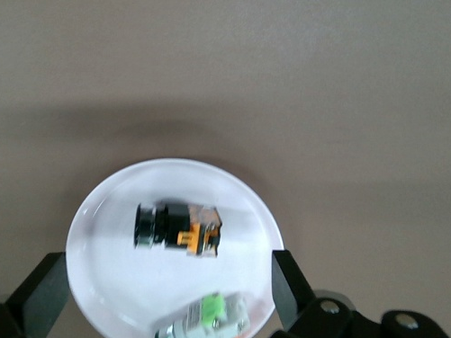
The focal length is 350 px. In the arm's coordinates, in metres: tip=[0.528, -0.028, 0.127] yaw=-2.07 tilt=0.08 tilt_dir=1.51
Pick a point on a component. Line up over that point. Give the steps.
Component: at (184, 226)
Where the gripper would land: (188, 179)
Error right in the picture ≈ -0.001 m
Error up in the picture ≈ -0.028 m
Picture right, in the arm's axes = (cos(yaw), sin(yaw)) = (cos(-2.07), sin(-2.07)) = (-0.479, -0.878)
Picture up, in the arm's axes = (-sin(yaw), cos(yaw)) = (0.878, -0.479)
Move = error right × picture right + error up × picture up = -0.001 × (-0.479, -0.878) + (-0.028) × (0.878, -0.479) = (-0.024, 0.014) m
Goal = tip + move = (0.528, -0.028) + (-0.024, 0.014) = (0.504, -0.014) m
Length of the move = √((-0.024)² + 0.014²) = 0.028 m
Lined up before the move (within 0.02 m)? 0.028 ≥ 0.02, so no
